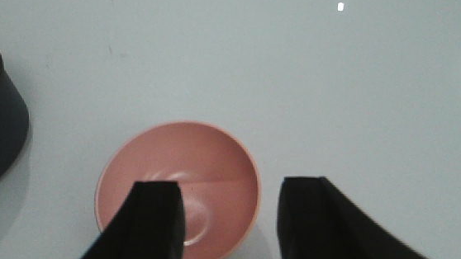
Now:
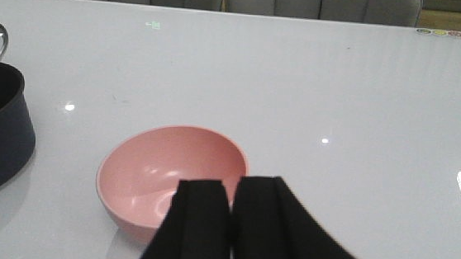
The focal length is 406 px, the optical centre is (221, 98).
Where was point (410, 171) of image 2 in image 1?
[438, 159]
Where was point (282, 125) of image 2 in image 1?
[299, 92]
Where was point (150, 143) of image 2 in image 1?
[151, 144]
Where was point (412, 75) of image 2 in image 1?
[454, 14]
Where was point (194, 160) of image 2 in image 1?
[201, 157]
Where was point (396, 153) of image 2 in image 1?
[424, 133]
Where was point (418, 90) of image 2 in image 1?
[459, 38]
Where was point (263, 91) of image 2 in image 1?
[278, 42]
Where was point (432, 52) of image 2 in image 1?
out of view
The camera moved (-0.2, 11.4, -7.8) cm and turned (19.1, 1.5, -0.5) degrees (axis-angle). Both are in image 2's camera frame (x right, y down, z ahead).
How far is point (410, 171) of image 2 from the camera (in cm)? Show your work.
Same point in image 1: (438, 159)
Lens distortion: small
With the camera's turn undone = (438, 159) rotated by (-19.1, -1.5, 0.5) degrees = (447, 311)
Disparity in y = 311 - 171 = 140 px
Pixels from centre = 311 - 98 = 213 px
Depth = (focal length * move down - pixels from centre * move ahead) / disparity = (406 * 11.4 - 213 * (-7.8)) / 140 = (4628.4 - (-1661.4)) / 140 = 6289.8 / 140 = 44.9 cm
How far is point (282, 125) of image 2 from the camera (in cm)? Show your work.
Same point in image 1: (299, 92)
Lens distortion: small
With the camera's turn undone = (299, 92) rotated by (-19.1, -1.5, 0.5) degrees = (291, 232)
Disparity in y = 232 - 125 = 107 px
Pixels from centre = 232 - 98 = 134 px
Depth = (focal length * move down - pixels from centre * move ahead) / disparity = (406 * 11.4 - 134 * (-7.8)) / 107 = (4628.4 - (-1045.2)) / 107 = 5673.6 / 107 = 53.0 cm
